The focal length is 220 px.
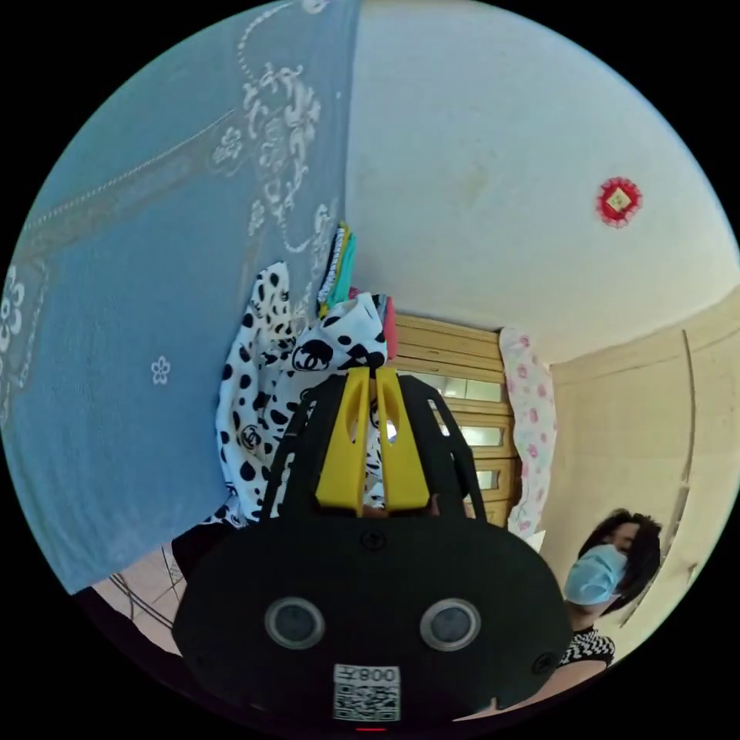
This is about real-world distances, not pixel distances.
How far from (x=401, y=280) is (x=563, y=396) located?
87.68 inches

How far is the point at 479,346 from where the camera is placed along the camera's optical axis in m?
1.457

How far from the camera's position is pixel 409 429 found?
0.084m

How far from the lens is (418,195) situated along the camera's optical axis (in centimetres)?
57.1

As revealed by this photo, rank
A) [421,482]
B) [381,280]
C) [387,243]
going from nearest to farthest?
[421,482]
[387,243]
[381,280]

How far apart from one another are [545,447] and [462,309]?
1.221m

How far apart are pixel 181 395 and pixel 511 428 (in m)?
1.755

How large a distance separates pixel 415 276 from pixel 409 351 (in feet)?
1.590

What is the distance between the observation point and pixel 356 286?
3.872 feet

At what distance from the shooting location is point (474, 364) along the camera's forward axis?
1.419 metres

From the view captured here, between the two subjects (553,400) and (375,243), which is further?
(553,400)

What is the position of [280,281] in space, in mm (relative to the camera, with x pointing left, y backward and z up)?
(131, -274, 134)

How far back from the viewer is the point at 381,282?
113.3 centimetres

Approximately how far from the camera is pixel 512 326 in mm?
1421

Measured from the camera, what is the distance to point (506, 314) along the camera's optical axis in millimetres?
1283

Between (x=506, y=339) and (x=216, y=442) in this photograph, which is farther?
(x=506, y=339)

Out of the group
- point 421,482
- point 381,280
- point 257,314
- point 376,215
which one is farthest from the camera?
point 381,280

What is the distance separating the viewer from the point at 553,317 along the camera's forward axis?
116.0cm

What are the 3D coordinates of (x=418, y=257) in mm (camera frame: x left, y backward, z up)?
(-210, -901, 545)

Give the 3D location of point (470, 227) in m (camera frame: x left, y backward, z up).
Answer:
(-0.375, -0.671, 0.572)

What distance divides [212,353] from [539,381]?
1939mm

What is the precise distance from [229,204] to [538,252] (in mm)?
1086

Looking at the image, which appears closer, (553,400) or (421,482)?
(421,482)
